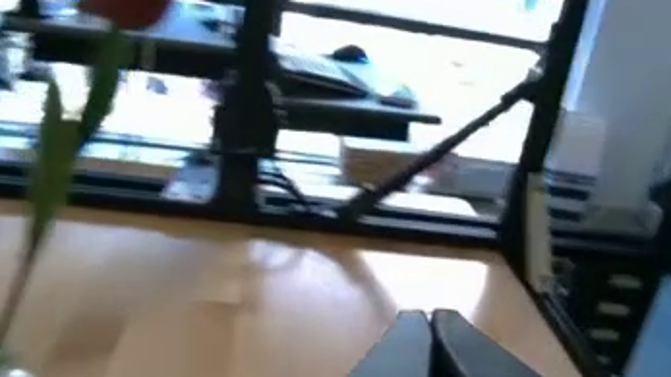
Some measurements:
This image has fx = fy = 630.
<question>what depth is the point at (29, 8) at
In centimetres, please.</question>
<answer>108.8 centimetres</answer>
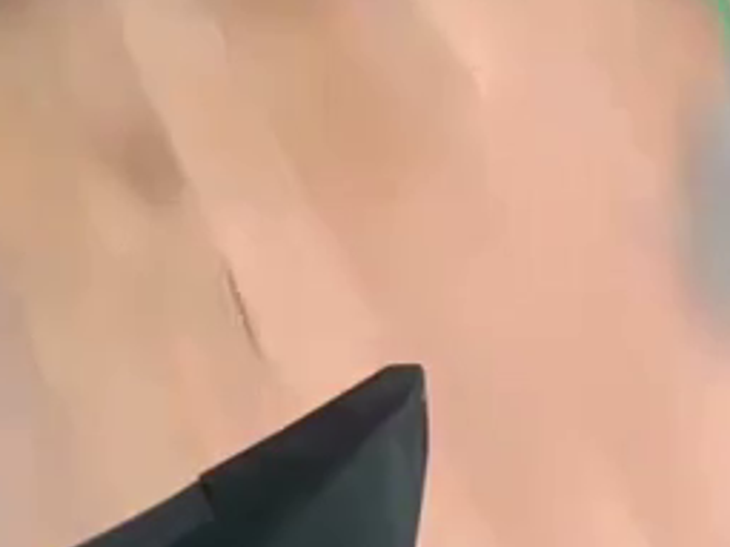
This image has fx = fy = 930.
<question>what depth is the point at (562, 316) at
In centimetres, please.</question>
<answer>39.4 centimetres</answer>
